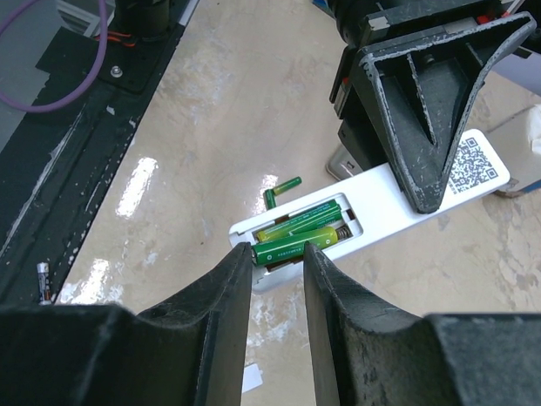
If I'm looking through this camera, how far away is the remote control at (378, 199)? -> By my estimate, the remote control at (378, 199) is 16.9 cm from the camera.
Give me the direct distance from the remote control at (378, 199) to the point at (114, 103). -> The 3D distance between the remote control at (378, 199) and the point at (114, 103) comes to 37.0 cm.
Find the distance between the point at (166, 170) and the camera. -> The distance from the camera to the point at (166, 170) is 41.9 cm.
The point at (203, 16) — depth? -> The camera is separated from the point at (203, 16) by 49.7 cm.
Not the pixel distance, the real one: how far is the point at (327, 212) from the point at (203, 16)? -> The distance separating the point at (327, 212) and the point at (203, 16) is roughly 44.6 cm.
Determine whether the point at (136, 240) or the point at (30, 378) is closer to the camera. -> Weighing the point at (136, 240) against the point at (30, 378) for camera distance, the nearer is the point at (30, 378).
